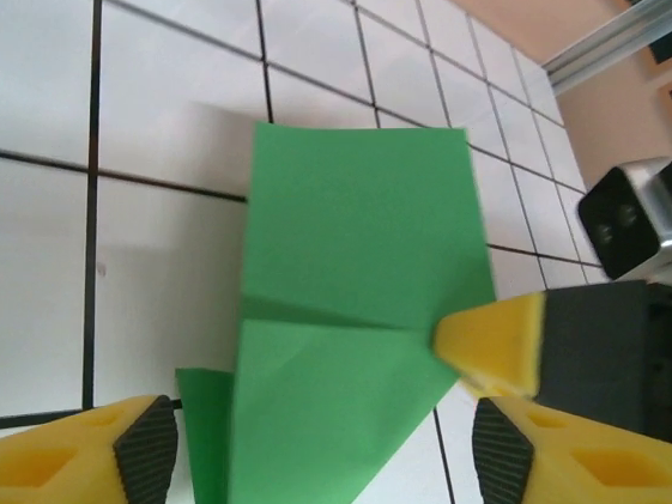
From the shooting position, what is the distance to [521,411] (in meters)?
0.084

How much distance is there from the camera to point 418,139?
22.5 centimetres

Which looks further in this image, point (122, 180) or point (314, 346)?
point (122, 180)

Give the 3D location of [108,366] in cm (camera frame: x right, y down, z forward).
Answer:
(-8.8, 4.5, 18.0)

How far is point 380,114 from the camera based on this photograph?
0.363m

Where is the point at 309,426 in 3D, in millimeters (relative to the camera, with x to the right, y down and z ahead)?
(-9, 58, 157)

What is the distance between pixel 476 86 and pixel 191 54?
0.338m

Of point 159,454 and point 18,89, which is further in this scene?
point 18,89

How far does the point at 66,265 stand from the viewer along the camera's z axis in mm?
182

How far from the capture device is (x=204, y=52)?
0.871 feet

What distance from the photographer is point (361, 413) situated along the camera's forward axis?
16.3cm

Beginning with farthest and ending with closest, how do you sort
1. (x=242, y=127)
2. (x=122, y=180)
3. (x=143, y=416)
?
(x=242, y=127) > (x=122, y=180) > (x=143, y=416)

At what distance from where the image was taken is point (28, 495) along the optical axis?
0.058m

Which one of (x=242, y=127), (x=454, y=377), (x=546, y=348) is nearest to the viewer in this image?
(x=546, y=348)

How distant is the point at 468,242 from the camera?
20.1cm

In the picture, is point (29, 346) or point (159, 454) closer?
point (159, 454)

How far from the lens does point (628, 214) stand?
19.9 centimetres

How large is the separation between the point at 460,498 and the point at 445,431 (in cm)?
3.8

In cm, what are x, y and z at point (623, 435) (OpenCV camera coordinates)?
(4.5, 2.8, 7.5)

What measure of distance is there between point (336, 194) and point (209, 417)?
104 millimetres

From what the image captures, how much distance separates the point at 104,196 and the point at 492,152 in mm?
381

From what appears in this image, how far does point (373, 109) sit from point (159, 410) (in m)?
0.306

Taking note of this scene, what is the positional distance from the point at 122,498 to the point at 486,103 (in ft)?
1.668
